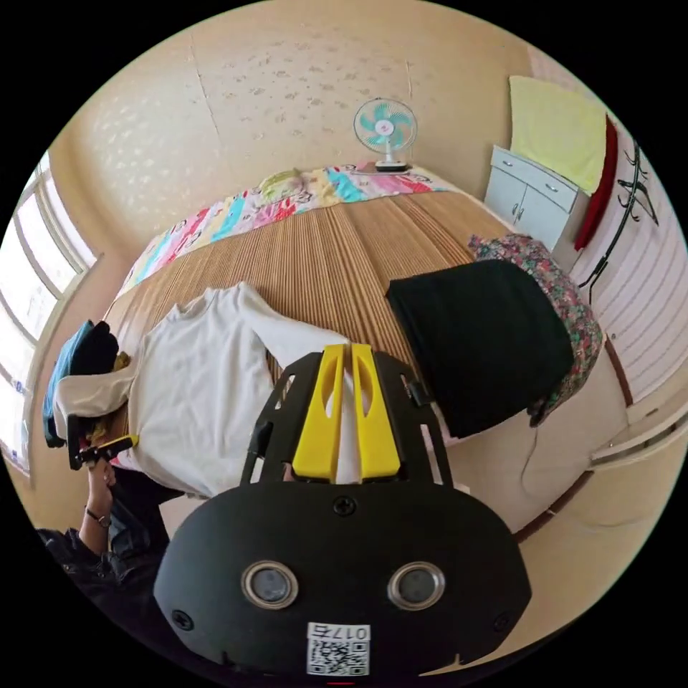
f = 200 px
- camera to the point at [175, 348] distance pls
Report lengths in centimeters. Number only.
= 44.7
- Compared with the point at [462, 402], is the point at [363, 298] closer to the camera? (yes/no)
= No
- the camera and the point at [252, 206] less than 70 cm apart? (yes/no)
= No
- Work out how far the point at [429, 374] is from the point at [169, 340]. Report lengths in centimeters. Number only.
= 68.0
